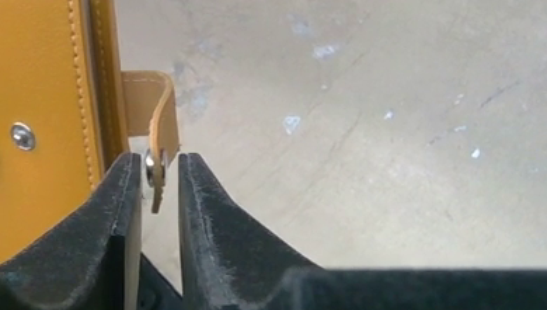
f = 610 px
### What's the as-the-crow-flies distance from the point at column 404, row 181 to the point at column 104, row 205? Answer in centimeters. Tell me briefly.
The point at column 404, row 181 and the point at column 104, row 205 are 39.0 cm apart.

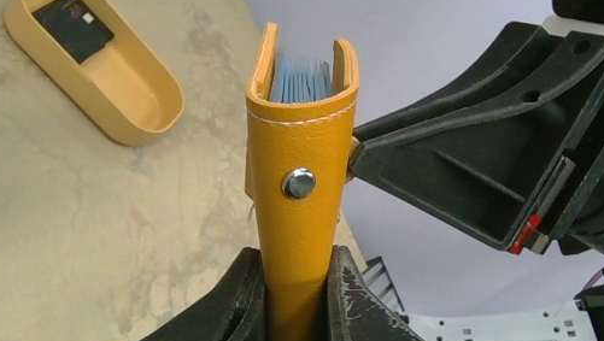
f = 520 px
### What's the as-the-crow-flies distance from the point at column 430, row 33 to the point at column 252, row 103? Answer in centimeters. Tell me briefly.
The point at column 430, row 33 and the point at column 252, row 103 are 72.4 cm apart.

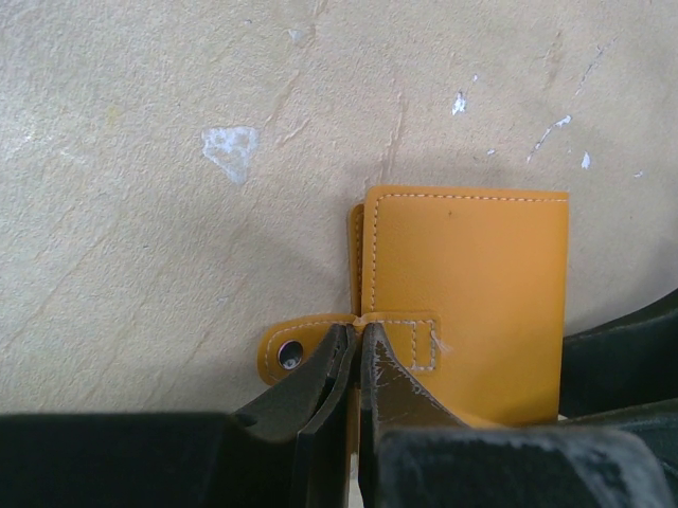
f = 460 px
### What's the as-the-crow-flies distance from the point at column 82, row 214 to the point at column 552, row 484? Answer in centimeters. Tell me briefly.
The point at column 82, row 214 and the point at column 552, row 484 are 13.5 cm apart.

